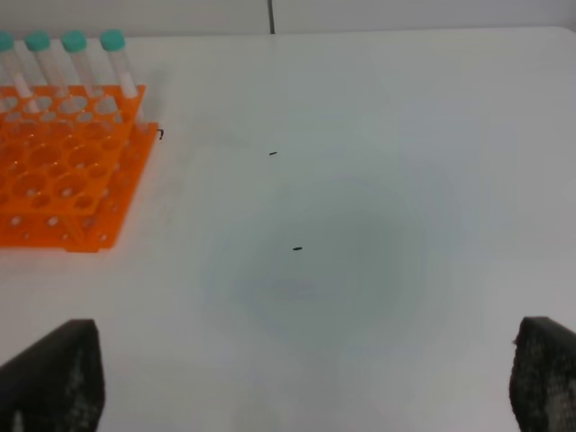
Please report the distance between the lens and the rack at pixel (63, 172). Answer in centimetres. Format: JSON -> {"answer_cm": 48.2}
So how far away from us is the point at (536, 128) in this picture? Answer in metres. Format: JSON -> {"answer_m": 0.564}
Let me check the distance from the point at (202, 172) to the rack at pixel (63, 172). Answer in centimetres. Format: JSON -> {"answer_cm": 12.5}
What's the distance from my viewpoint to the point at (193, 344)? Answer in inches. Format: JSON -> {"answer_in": 16.4}
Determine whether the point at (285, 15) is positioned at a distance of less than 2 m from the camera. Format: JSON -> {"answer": true}
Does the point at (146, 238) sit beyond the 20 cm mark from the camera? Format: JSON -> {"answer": true}
